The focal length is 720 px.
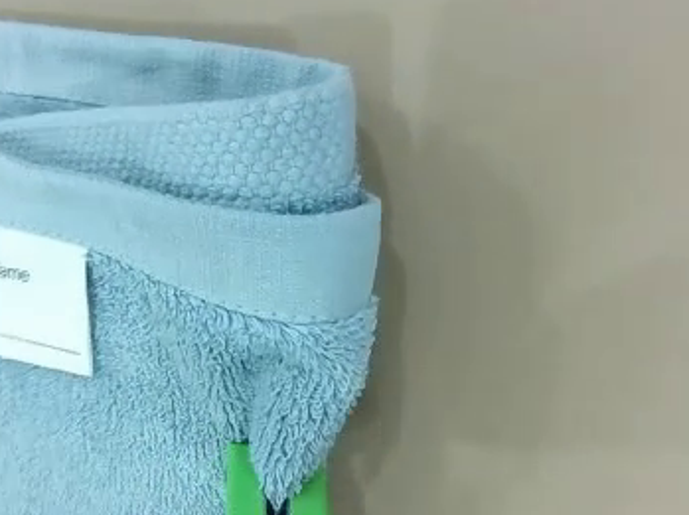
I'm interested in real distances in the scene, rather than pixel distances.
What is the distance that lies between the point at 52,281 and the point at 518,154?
0.10m

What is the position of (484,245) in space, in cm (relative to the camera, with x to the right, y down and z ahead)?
(3.1, -0.3, 15.7)

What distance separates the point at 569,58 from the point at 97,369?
12.2cm

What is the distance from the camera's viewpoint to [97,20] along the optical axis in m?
0.16

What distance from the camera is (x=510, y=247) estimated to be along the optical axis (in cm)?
15.6

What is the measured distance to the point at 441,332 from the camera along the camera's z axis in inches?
6.39

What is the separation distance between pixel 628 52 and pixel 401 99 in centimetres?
5.2

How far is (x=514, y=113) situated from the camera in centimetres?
15.1

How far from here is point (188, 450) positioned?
145 millimetres

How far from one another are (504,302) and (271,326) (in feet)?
0.18

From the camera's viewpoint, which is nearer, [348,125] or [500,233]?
[348,125]

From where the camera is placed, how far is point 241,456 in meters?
0.14

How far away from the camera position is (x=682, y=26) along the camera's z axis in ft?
0.47

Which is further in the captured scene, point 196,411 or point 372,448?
point 372,448

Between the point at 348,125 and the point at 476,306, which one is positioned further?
the point at 476,306

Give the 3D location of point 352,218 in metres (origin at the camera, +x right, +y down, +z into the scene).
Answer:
(0.001, -0.007, 0.126)

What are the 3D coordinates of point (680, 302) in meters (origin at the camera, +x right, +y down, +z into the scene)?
(0.078, 0.010, 0.153)

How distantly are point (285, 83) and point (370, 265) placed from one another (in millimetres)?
45

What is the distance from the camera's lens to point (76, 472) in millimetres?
151

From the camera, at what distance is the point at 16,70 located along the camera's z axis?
15.7 cm
